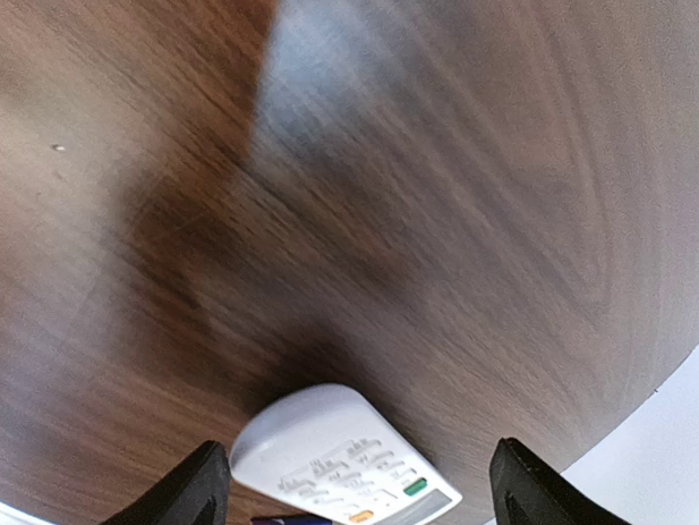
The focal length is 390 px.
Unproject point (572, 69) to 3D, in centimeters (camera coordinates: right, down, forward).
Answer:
(6.0, -5.2, 8.2)

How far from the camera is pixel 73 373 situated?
0.293 ft

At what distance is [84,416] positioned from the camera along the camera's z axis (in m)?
0.099

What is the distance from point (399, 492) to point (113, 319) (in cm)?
12.0

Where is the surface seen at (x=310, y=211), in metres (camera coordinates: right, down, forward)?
(-0.009, -0.011, 0.085)

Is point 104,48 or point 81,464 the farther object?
point 81,464

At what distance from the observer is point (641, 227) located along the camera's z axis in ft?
0.425

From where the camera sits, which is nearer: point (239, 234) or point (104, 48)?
point (104, 48)

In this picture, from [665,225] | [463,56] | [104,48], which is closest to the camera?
[104,48]

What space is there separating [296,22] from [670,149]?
145mm

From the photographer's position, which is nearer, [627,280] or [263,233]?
[263,233]

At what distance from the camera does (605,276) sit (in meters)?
0.138

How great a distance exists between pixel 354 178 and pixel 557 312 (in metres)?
0.107

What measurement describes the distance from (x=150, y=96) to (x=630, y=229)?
0.547 ft

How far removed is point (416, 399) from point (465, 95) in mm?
109

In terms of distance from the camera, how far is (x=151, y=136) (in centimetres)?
6.6

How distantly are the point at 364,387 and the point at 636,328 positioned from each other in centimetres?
17.3

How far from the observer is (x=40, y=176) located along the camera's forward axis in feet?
0.201

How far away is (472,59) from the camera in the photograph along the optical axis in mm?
75

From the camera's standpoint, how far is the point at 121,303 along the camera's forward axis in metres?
0.083

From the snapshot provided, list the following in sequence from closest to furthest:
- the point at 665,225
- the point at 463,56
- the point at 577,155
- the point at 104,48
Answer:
the point at 104,48 → the point at 463,56 → the point at 577,155 → the point at 665,225

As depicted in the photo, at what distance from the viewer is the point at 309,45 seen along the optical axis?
0.215ft

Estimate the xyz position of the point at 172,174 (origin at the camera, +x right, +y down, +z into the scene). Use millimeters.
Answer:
(-36, -18, 71)
